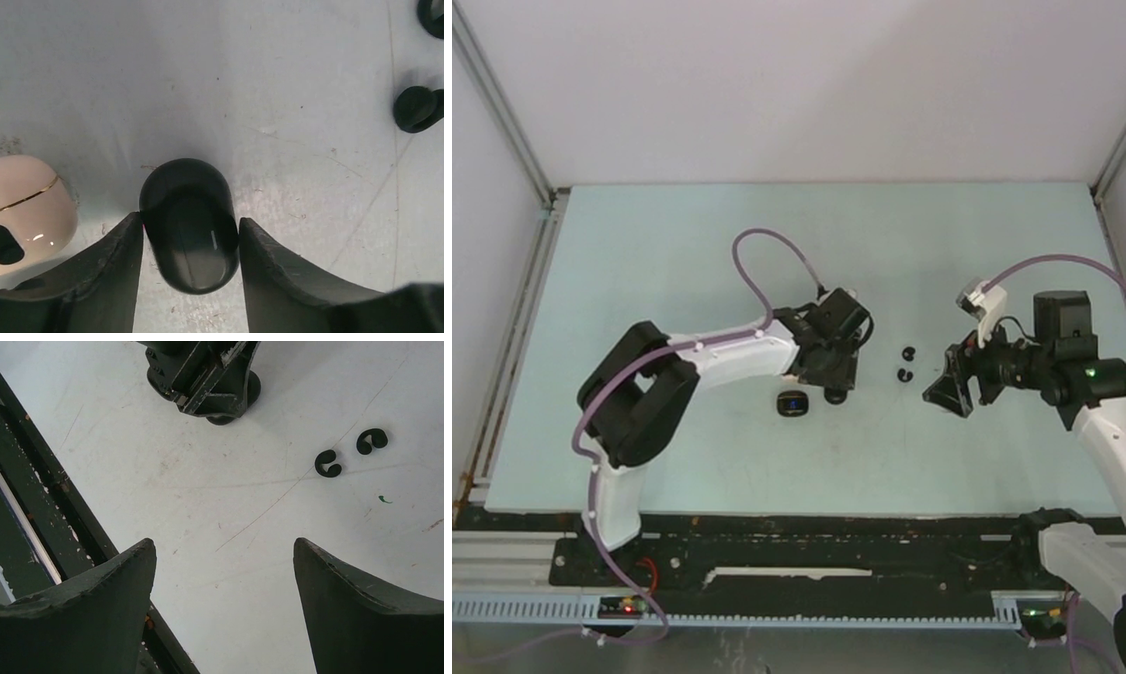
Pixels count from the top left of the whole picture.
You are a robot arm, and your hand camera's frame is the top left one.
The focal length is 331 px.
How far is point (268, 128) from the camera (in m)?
0.15
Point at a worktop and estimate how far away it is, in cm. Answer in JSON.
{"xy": [299, 69], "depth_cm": 14.2}
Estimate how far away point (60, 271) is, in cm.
8.7
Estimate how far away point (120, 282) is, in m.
0.11
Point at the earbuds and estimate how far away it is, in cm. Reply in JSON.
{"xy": [415, 108], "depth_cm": 15.0}
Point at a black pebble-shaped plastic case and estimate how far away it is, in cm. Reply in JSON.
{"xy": [185, 192], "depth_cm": 12.9}
